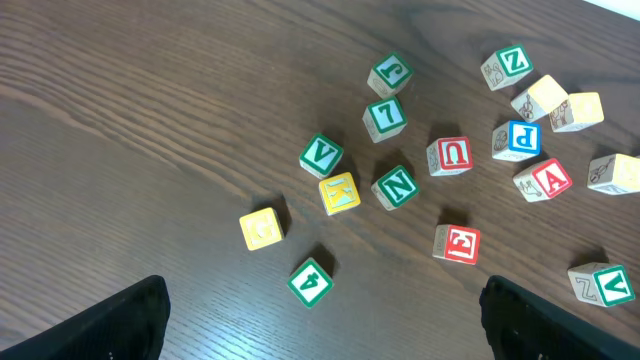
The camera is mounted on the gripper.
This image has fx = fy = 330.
For alignment with the red-lettered cube near (456, 244), what lateral step should the arm take?
1. right: 11.8 centimetres
2. left: 11.8 centimetres
1.
Is the plain-looking yellow block near (258, 223) on the gripper's right or left side?
1. left
2. right
1.
